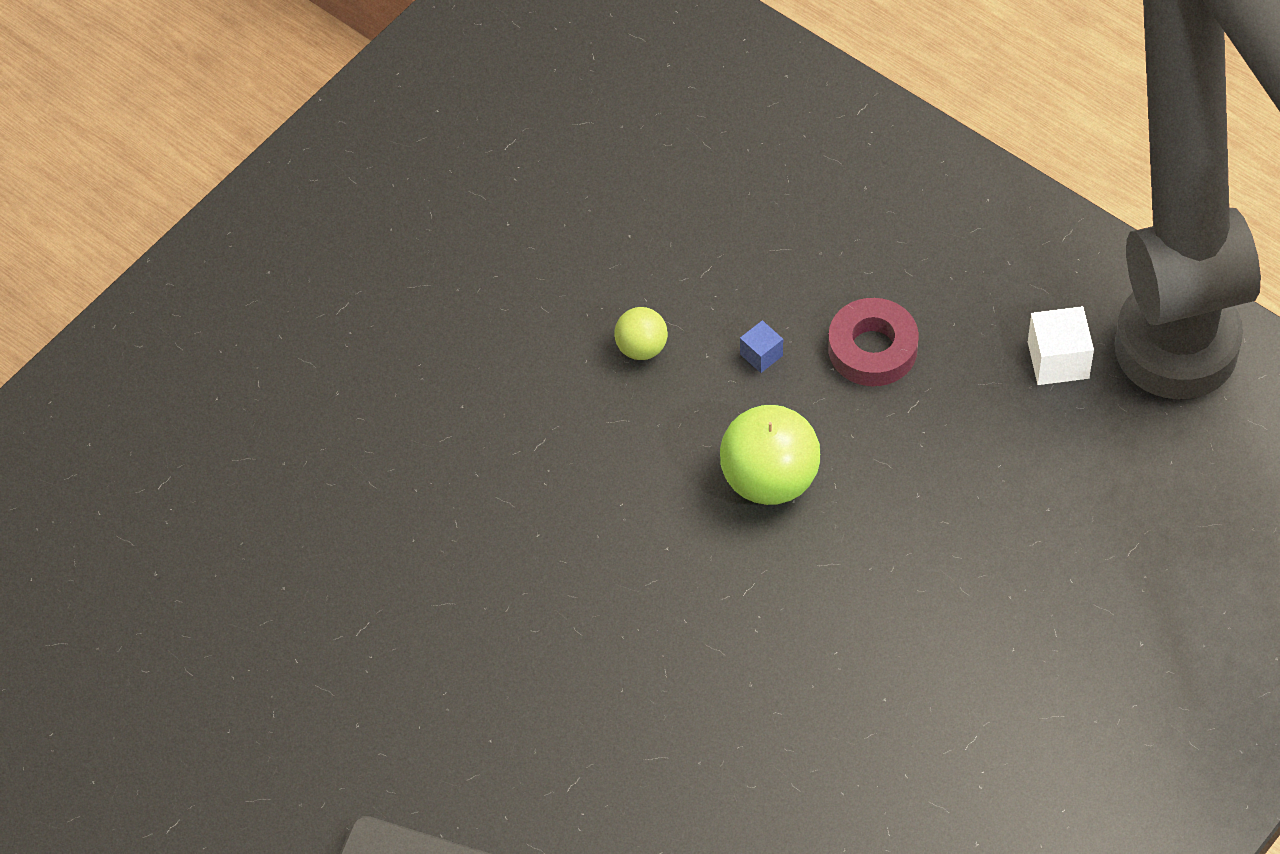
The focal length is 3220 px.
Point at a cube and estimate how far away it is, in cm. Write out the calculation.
Location: (1060, 345)
Edge pixels: (1056, 310), (1065, 381)
Size in pixels = sqrt((1065 - 1056)**2 + (381 - 310)**2) = 72 px
Actual size ~ 5.3 cm
Distance = focal length * actual size / size in pixels = 3220 * 5.3 / 72 = 237.0 cm
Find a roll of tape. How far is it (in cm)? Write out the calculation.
Location: (868, 362)
Edge pixels: (828, 342), (917, 342)
Size in pixels = 917 - 828 = 89 px
Actual size ~ 6.6 cm
Distance = focal length * actual size / size in pixels = 3220 * 6.6 / 89 = 238.8 cm
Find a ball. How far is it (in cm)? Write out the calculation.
Location: (640, 333)
Edge pixels: (641, 307), (641, 359)
Size in pixels = 359 - 307 = 52 px
Actual size ~ 3.9 cm
Distance = focal length * actual size / size in pixels = 3220 * 3.9 / 52 = 241.5 cm
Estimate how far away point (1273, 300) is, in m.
3.490
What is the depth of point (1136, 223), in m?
3.549
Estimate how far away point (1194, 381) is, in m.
2.370
